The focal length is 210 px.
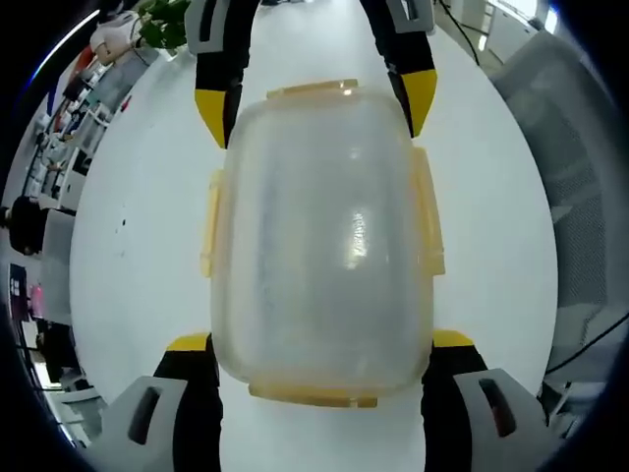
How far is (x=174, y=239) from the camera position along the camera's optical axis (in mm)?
198

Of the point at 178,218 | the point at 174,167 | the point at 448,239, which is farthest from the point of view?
the point at 174,167

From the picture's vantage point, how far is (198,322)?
17.4 cm

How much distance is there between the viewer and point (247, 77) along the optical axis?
238 millimetres

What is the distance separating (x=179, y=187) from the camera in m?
0.212

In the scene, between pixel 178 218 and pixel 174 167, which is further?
pixel 174 167

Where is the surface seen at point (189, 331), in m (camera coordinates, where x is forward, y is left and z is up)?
(0.174, 0.139, -0.101)

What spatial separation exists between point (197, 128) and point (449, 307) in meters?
0.364

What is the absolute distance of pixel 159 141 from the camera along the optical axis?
252 mm

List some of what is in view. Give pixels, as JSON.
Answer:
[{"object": "plant", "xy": [162, 25]}, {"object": "grey mesh chair", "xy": [560, 147]}, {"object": "white table", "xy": [127, 256]}, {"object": "clear plastic food container", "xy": [324, 236]}]

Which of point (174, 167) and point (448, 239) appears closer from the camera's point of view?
point (448, 239)

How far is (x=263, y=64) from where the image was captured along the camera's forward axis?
23.9 cm

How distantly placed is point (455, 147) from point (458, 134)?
2.2 cm

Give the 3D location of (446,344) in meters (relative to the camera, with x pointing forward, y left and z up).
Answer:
(0.078, -0.062, -0.052)

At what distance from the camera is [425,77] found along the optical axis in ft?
0.254

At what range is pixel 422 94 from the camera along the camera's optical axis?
8.8 cm

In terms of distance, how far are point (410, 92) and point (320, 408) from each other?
0.242m
